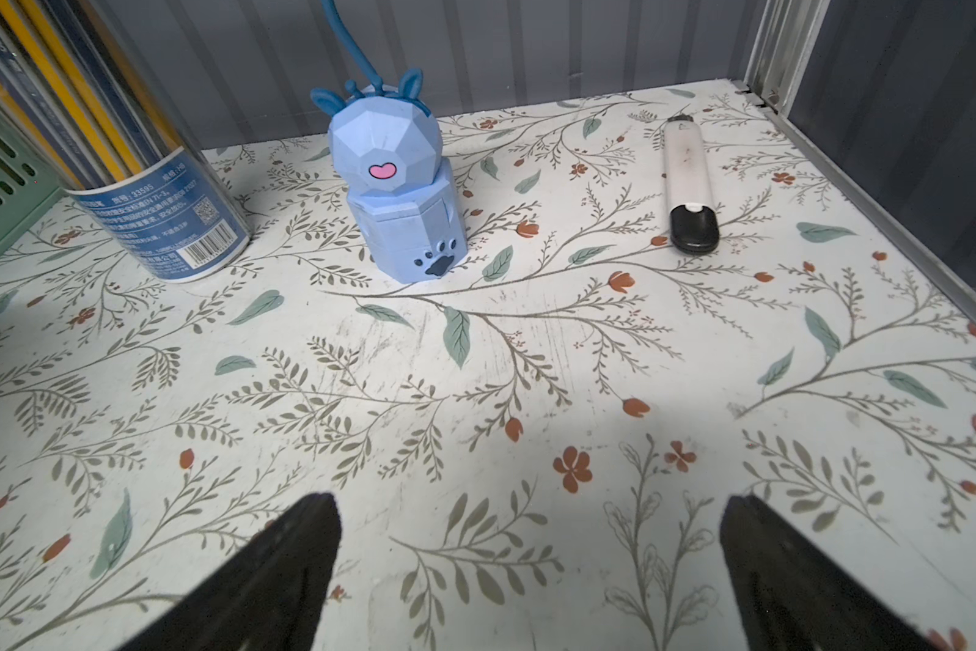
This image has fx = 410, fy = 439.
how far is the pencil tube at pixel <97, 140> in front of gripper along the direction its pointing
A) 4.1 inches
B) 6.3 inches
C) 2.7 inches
B
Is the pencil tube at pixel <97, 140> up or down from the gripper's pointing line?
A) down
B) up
B
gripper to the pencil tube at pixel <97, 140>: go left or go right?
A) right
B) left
B
